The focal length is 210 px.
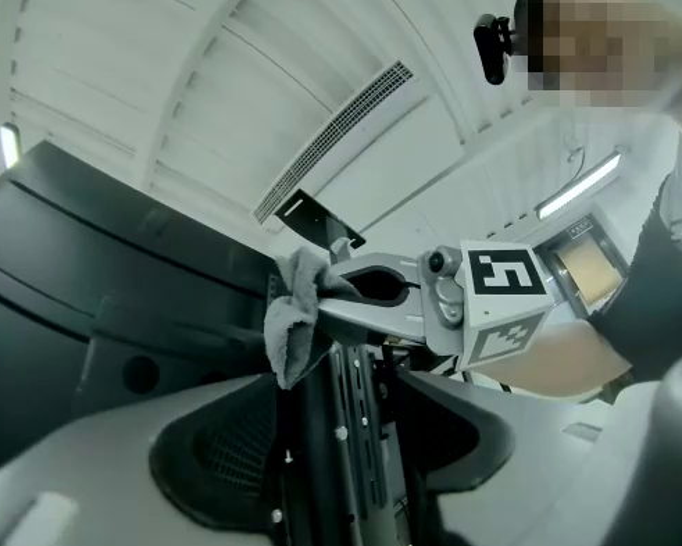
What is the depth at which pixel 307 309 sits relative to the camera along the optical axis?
0.480ft

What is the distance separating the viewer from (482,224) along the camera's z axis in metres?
2.278

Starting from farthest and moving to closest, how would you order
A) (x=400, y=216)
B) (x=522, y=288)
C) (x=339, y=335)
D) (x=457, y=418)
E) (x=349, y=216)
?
(x=400, y=216) → (x=349, y=216) → (x=339, y=335) → (x=522, y=288) → (x=457, y=418)

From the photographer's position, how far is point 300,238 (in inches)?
66.61

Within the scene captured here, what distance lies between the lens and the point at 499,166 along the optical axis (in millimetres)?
1593

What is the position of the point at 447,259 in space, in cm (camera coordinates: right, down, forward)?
(8.9, -1.2, 16.4)

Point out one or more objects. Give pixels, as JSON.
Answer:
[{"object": "black post", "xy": [345, 480]}]

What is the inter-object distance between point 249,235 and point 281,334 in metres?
2.040

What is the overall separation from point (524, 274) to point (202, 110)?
1704 mm

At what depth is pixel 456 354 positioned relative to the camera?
5.41 inches

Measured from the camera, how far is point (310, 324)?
5.75 inches

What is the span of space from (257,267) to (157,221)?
0.199 metres

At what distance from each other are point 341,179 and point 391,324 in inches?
51.47

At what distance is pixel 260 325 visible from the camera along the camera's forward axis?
12.71 inches

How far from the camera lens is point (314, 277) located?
157 millimetres

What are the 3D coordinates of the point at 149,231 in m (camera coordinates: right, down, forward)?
(-0.291, -0.064, 0.248)

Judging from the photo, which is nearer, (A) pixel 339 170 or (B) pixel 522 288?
(B) pixel 522 288

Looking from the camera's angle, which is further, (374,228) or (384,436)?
(374,228)
